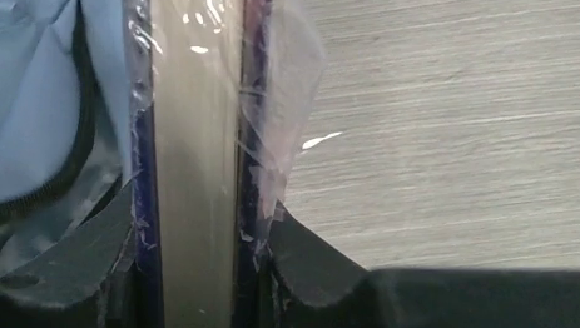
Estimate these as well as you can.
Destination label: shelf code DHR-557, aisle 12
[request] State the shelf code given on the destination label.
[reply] DHR-557
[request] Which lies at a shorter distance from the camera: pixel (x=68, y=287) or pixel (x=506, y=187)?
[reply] pixel (x=68, y=287)
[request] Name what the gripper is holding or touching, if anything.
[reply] A plastic-wrapped book, seen edge-on
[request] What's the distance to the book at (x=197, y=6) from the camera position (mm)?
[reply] 62
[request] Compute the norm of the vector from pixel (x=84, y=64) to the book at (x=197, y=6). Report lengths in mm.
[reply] 289
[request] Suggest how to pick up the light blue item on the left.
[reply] Pinch a fold of fabric, avoiding the zipper
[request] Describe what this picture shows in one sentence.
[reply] Black gripper jaws hold what looks like a thick book in clear plastic above a grey wood-grain surface, with a light blue fabric item with a dark zipper on the left.
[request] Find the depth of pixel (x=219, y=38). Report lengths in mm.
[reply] 64
